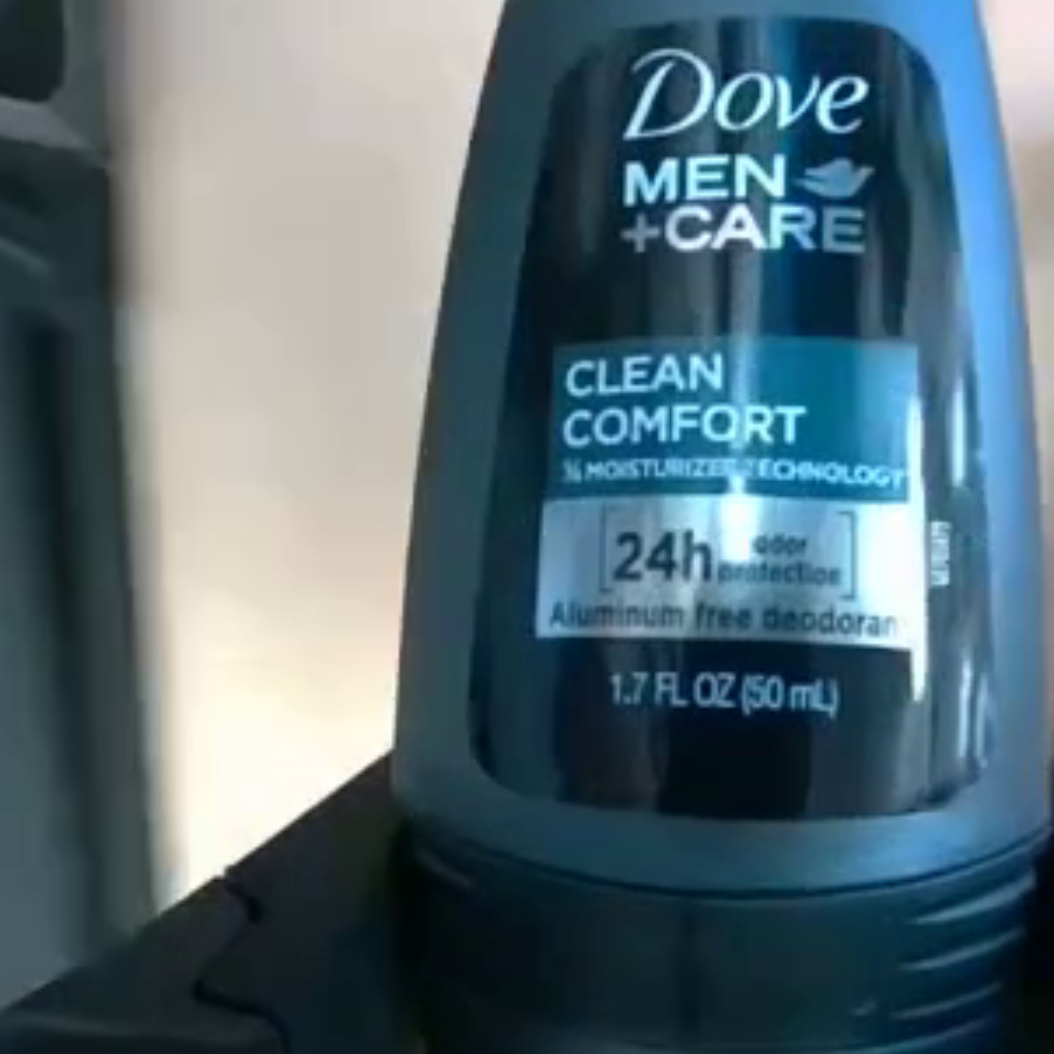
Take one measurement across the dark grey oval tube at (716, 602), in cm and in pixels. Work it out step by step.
Physical size ≈ 4.1 cm
Endpoints: (407, 602), (1038, 602)
Apparent size = 1038 − 407 = 631 px
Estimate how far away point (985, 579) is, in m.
0.069
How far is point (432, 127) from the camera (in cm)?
12.7
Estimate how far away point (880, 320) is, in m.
0.067
